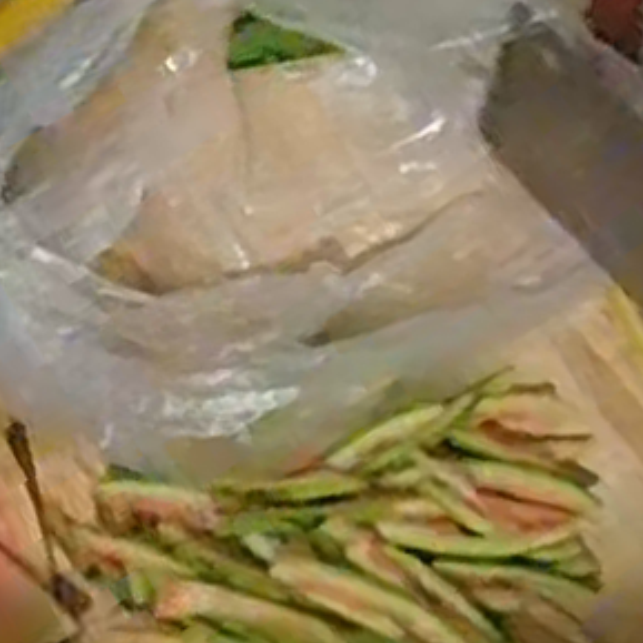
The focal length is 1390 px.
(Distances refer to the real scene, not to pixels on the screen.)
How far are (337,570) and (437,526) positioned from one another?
36 mm

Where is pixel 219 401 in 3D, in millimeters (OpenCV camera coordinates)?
(-33, 26, 455)

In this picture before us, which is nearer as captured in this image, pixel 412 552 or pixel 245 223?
pixel 412 552

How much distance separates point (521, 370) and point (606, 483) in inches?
1.95

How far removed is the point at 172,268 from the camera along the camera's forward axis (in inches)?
20.81

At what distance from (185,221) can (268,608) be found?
151 mm

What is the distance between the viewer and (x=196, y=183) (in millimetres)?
533

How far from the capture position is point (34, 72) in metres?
0.488

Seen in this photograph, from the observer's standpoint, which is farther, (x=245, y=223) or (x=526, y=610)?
(x=245, y=223)

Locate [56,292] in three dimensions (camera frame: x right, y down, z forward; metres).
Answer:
(-0.095, -0.011, 0.500)

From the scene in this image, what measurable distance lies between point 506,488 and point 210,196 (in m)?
0.159

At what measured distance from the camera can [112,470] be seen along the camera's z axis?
0.504 meters

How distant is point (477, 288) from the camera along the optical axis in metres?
0.509

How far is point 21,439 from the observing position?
51.2cm

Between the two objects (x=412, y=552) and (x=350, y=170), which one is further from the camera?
(x=350, y=170)

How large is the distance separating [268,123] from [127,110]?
2.16 inches

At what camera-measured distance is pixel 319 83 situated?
1.797ft

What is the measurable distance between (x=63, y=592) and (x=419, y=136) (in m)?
0.211

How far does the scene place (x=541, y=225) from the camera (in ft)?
1.698

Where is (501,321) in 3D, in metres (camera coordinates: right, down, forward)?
(0.066, 0.000, 0.507)

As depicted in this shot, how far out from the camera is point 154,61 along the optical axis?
1.775 ft
